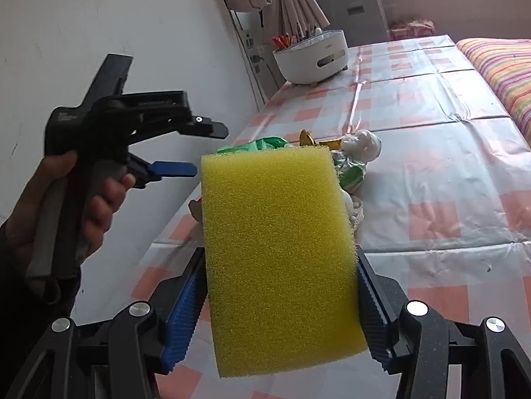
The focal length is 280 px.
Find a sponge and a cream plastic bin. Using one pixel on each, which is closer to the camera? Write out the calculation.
Sponge: at (281, 255), depth ~ 10.3 cm
Cream plastic bin: at (317, 58), depth ~ 68.8 cm
Compare the depths: 10.3 < 68.8
Closer: sponge
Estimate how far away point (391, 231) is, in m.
0.275
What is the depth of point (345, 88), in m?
0.645
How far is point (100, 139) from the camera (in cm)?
19.3
